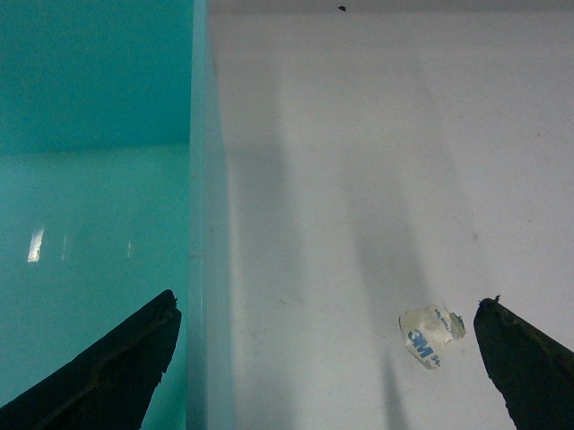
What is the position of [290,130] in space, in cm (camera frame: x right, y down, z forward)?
(-0.3, -5.6, 22.3)

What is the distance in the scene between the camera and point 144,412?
0.086m

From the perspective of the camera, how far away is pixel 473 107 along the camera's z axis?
9.33 inches

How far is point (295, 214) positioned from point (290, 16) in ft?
0.545

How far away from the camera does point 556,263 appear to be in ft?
0.623

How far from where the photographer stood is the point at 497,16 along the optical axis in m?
0.280

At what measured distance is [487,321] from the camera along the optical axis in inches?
3.80

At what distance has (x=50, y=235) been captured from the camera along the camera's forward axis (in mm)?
190

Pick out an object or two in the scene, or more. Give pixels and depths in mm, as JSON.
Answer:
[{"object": "white desk", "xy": [360, 179], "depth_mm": 209}]

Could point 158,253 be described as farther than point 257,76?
No

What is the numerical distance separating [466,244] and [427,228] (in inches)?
0.87

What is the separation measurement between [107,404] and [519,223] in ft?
0.689

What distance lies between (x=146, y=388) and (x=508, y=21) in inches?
13.34

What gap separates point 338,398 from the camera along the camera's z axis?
0.519ft

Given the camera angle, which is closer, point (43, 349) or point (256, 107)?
point (43, 349)

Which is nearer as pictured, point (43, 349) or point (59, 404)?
point (59, 404)

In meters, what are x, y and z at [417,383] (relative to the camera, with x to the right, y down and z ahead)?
(0.055, 0.074, 0.162)

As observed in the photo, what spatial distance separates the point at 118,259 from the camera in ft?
0.609
